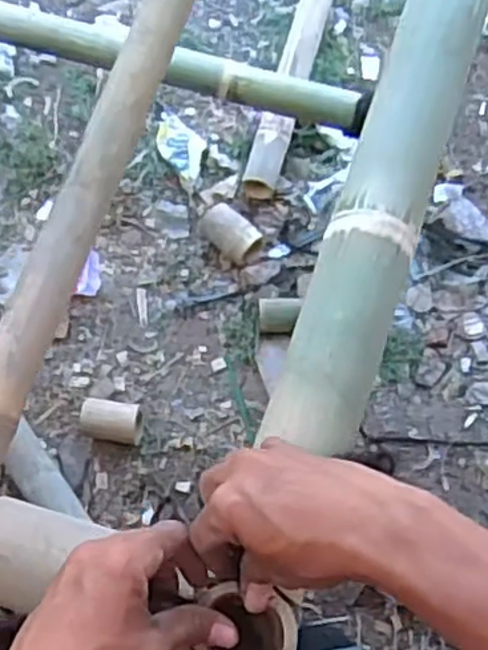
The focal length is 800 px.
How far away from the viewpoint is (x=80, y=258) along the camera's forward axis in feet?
2.01

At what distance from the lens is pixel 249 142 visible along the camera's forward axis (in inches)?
62.86

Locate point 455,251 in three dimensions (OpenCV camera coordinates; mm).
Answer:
(400, -136, 1560)

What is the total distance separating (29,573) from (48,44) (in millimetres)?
1161

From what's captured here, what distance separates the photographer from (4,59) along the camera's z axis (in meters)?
1.66

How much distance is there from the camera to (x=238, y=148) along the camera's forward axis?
1600 millimetres

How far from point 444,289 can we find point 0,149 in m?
0.91

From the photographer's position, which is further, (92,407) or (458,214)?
(458,214)

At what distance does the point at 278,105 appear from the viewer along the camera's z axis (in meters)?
1.40

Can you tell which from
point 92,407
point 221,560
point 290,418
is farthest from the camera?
point 92,407

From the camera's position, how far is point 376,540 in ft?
1.29

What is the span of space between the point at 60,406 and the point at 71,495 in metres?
0.19

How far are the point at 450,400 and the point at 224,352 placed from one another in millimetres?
420

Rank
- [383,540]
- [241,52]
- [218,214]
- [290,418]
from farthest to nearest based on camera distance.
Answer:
[241,52], [218,214], [290,418], [383,540]

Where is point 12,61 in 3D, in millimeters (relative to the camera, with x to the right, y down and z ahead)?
(-475, -536, 1666)

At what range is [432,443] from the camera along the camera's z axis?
56.51 inches

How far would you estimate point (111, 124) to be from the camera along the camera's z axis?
63.6 cm

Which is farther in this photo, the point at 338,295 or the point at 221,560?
the point at 338,295

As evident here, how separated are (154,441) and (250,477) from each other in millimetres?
998

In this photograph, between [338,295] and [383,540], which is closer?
[383,540]

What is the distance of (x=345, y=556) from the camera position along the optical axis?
399mm

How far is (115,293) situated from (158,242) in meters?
0.13

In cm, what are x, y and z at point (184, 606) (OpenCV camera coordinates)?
(-3.5, 16.7, 46.4)
